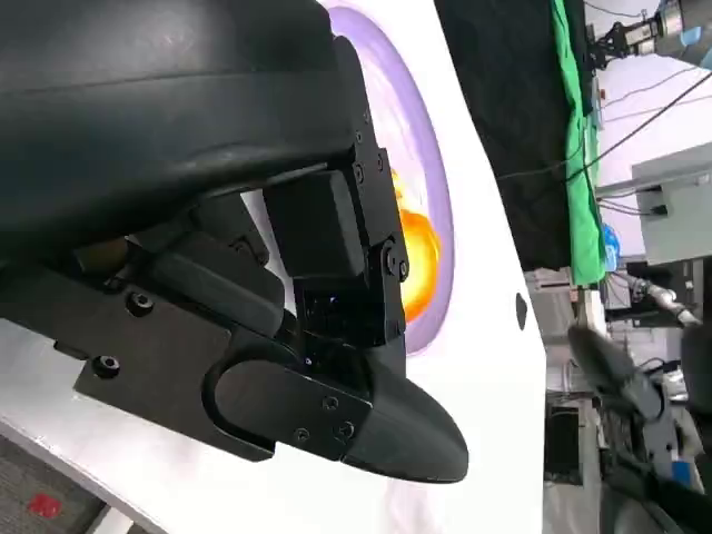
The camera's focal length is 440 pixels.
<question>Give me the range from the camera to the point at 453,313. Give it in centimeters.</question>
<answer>~40.1 centimeters</answer>
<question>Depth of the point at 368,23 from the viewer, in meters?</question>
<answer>~0.305 meters</answer>
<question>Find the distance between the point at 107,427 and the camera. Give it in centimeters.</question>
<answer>~13.2 centimeters</answer>
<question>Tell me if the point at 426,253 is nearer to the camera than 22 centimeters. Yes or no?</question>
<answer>No</answer>
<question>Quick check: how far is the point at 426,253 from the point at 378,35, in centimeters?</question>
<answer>~16.5 centimeters</answer>
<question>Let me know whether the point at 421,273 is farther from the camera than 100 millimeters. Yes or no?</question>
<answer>Yes</answer>
